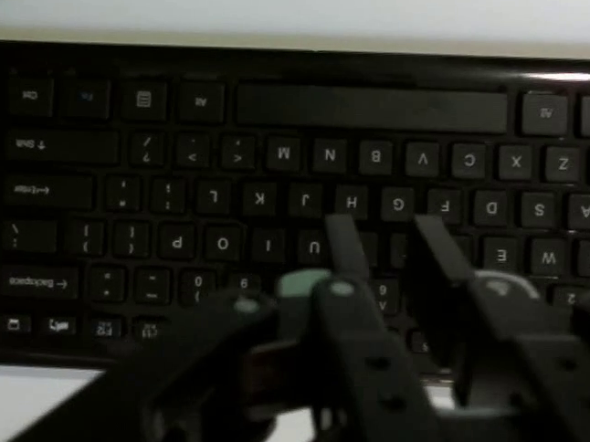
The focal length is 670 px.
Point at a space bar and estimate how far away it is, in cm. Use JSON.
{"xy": [294, 105], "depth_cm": 27.5}
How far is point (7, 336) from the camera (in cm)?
28.0
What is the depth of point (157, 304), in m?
0.277
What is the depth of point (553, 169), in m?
0.271
